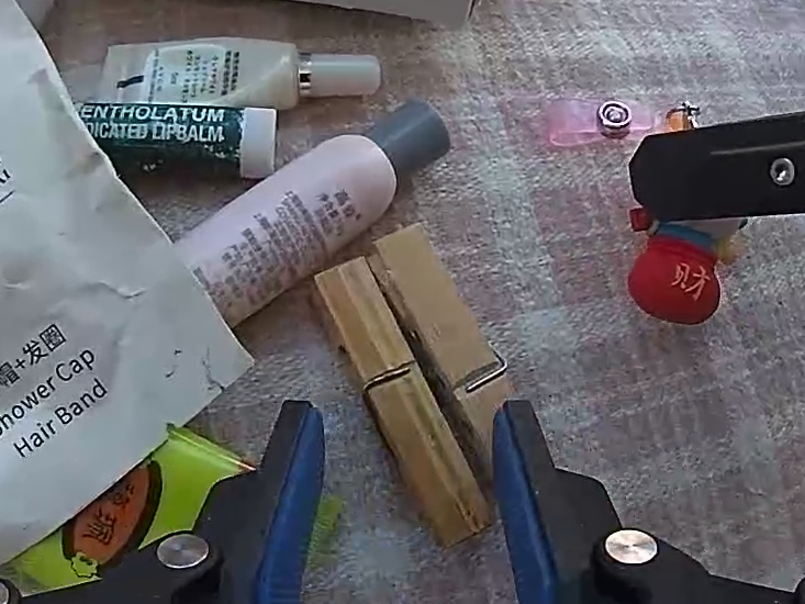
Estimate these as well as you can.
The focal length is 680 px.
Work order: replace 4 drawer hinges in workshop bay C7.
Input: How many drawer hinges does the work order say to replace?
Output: 4 hinges
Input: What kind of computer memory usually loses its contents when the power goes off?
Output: RAM
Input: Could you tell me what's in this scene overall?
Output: Two wooden clothespins lie side by side on a pink and grey plaid cloth, in front of an open gripper. Around them are a pink bottle, two small tubes, a white shower cap and hair band packet, and a bright green wrapper. On the right is a small charm with a red rounded body and a pink strap.
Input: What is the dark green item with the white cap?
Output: It is a tube of Mentholatum medicated lip balm.
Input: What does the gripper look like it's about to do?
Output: It seems to be about to pick up a wooden clothespin.
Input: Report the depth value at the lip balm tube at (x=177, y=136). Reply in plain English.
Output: From the lens, the lip balm tube at (x=177, y=136) is about 13.4 centimeters away.
